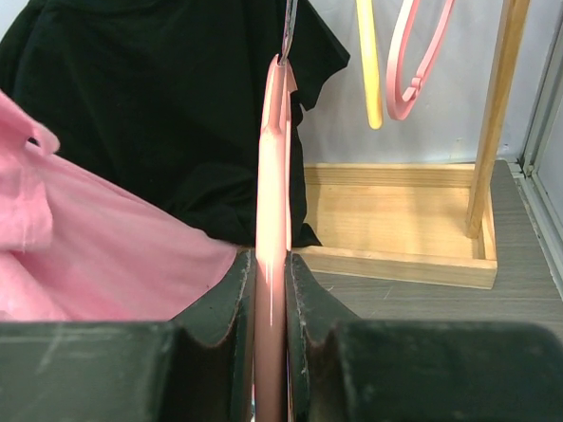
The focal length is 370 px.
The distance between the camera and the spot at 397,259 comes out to 57 cm.
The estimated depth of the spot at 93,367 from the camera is 3 cm.
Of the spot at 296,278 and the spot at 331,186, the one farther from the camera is the spot at 331,186.
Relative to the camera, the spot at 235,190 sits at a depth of 60 cm.
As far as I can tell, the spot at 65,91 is 43 cm from the camera.
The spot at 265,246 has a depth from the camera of 13 cm.
